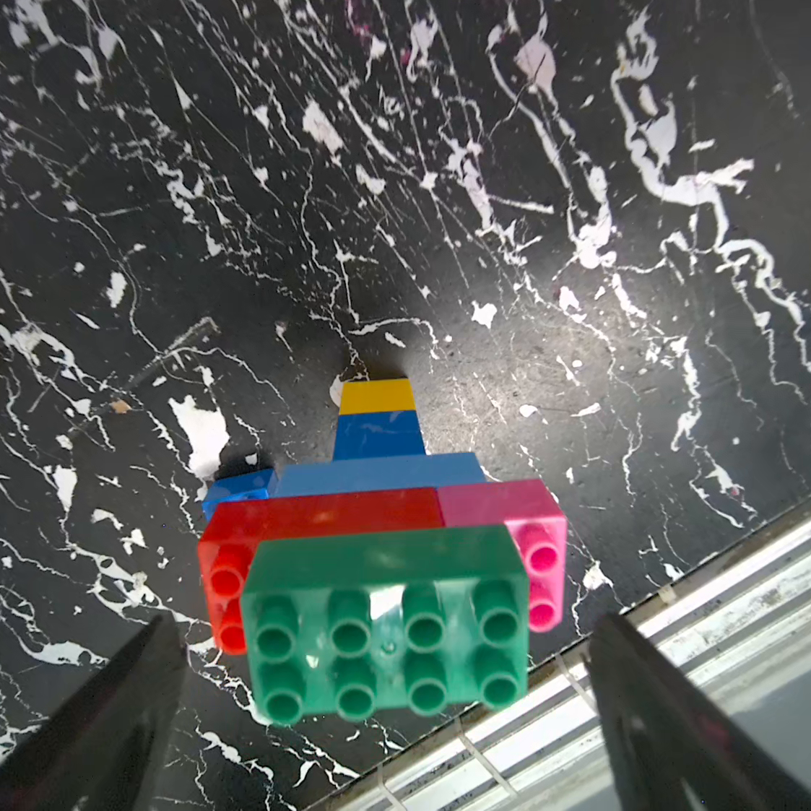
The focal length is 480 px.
If you index the photo as a matrix with rows counted from the top, does the green lego brick at (384, 619) sit in an earlier row than the small blue brick at (384, 433)? -> no
If a ripple spread out evenly in all directions from the camera, which object would it pass first, the green lego brick at (384, 619) or the small blue brick at (384, 433)? -> the green lego brick
For someone standing behind the camera and looking the same way, is the red block at (244, 523) to their right or left? -> left
If the camera panned left, would the red block at (244, 523)'s distance from the centre of the view grow? -> no
